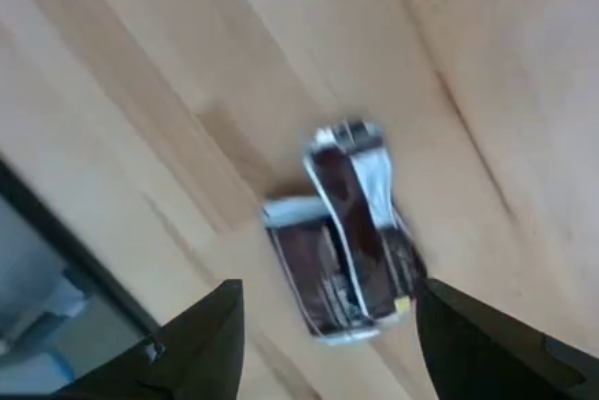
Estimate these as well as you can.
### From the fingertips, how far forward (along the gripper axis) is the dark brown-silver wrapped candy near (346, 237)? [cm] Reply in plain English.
Approx. 6.3 cm.

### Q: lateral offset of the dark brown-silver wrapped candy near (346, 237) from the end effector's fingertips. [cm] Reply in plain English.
0.7 cm to the right or so.

